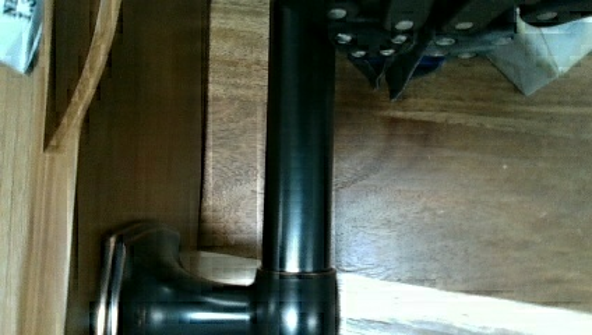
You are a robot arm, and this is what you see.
Question: Guess how far pixel (472, 215) is from the lens. Measure in m. Tell me briefly.
Answer: From the viewpoint of this photo, pixel (472, 215) is 0.188m away.

Question: What distance separates pixel (407, 122) from the camera, in m? Tell me briefly.
Answer: Seen from the camera, pixel (407, 122) lies at a depth of 0.194m.

Question: Along the viewing direction, how far away is pixel (455, 113), in m? Tell me briefly.
Answer: The camera is separated from pixel (455, 113) by 0.193m.

Question: please estimate depth for pixel (425, 239)
Measure in m. Tell me briefly.
Answer: Pixel (425, 239) has a depth from the camera of 0.189m.

Question: Report the depth value at pixel (208, 240). Measure in m. Tell me briefly.
Answer: From the lens, pixel (208, 240) is about 0.197m away.

Question: Guess how far pixel (201, 95) is from the lens. Measure in m. Tell me briefly.
Answer: Measured from the camera, pixel (201, 95) is 0.201m away.

Question: Measure how far pixel (425, 239) and pixel (201, 95) are from each other. Measure in m. Tell me briefly.
Answer: The estimated distance from pixel (201, 95) to pixel (425, 239) is 0.120m.

Question: Can you tell how far pixel (215, 249) is from the camera, in m? Tell me briefly.
Answer: From the lens, pixel (215, 249) is about 0.196m away.

